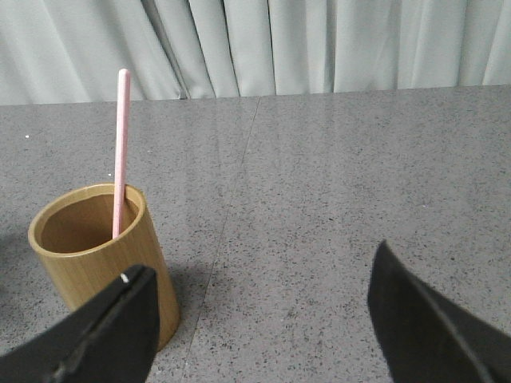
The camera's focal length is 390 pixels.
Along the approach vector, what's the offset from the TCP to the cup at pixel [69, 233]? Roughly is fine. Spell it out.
One hundred eighty-two millimetres.
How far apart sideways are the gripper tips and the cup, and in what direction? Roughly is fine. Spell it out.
One hundred fifty millimetres to the left.
